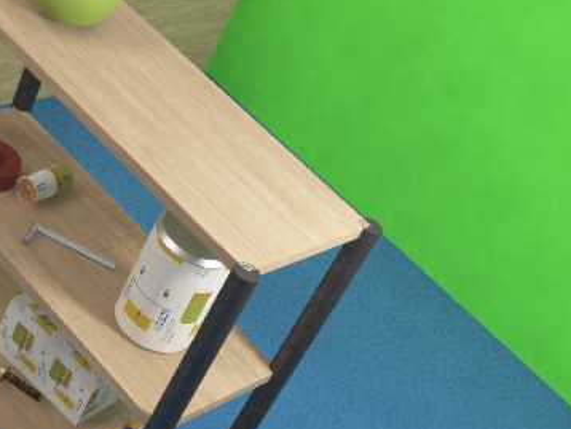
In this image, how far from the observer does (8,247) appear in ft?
3.33

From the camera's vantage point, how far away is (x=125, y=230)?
1.11m

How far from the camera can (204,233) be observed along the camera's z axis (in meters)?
0.85

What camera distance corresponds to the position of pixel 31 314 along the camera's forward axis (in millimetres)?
1120

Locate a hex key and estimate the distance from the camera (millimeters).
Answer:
(67, 244), 1049 millimeters

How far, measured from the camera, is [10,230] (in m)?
1.03

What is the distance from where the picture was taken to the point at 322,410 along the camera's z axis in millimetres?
1329
